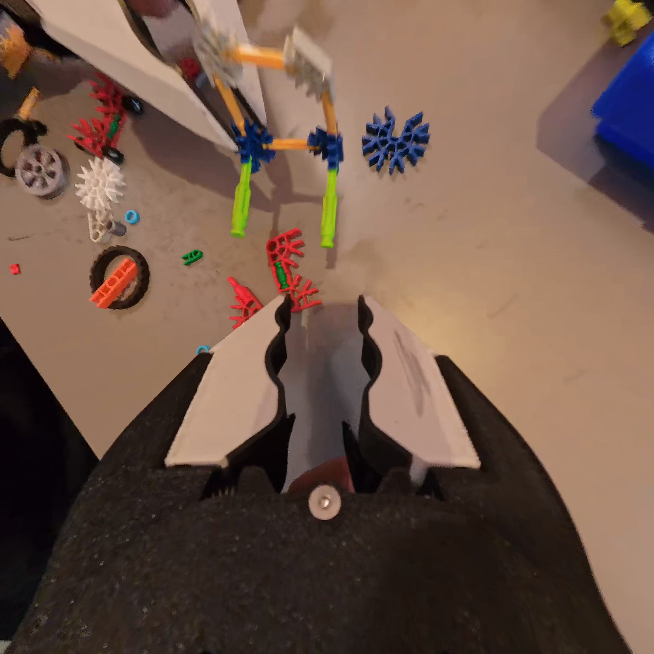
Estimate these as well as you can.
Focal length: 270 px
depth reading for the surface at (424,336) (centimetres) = 16
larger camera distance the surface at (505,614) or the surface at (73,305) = surface at (73,305)
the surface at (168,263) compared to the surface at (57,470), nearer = surface at (168,263)
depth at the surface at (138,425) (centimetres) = 7
